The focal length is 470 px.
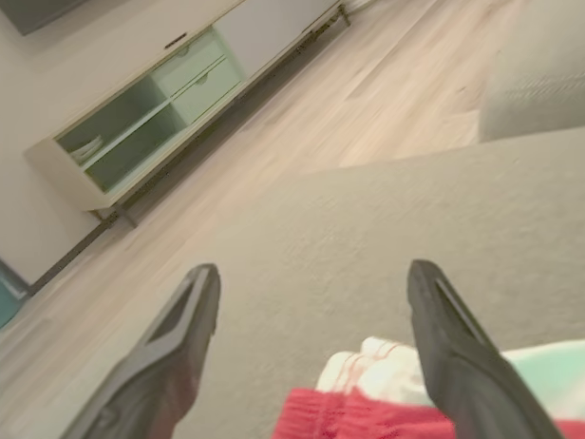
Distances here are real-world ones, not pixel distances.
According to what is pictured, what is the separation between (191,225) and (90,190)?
0.63 meters

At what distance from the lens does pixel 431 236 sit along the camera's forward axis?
0.28 metres

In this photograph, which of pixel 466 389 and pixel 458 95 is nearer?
pixel 466 389

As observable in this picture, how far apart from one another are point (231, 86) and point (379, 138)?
1.26 meters

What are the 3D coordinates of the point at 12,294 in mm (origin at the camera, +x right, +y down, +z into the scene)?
(-1236, 330, 2073)

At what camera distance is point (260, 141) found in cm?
208.3

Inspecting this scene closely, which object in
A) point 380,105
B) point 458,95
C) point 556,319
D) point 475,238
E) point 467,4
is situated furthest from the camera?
point 467,4

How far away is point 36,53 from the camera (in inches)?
87.50

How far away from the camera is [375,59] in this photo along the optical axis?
212.0cm

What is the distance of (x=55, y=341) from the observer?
1.58 metres

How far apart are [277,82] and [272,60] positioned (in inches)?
9.96

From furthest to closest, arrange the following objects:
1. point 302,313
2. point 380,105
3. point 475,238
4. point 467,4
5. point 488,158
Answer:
point 467,4
point 380,105
point 488,158
point 302,313
point 475,238

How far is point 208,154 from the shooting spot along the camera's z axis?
7.969 feet

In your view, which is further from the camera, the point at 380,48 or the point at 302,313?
the point at 380,48

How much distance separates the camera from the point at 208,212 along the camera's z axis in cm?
174.2

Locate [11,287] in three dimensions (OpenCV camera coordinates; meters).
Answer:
(-1.266, 0.307, 2.119)

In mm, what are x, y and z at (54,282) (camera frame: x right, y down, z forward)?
(-1089, 290, 2154)

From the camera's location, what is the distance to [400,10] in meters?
2.62

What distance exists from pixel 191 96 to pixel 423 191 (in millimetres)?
2120

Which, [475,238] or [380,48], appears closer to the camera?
[475,238]

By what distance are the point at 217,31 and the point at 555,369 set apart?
251.0cm

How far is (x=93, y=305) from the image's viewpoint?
1.65 m

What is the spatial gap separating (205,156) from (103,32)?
0.80 metres
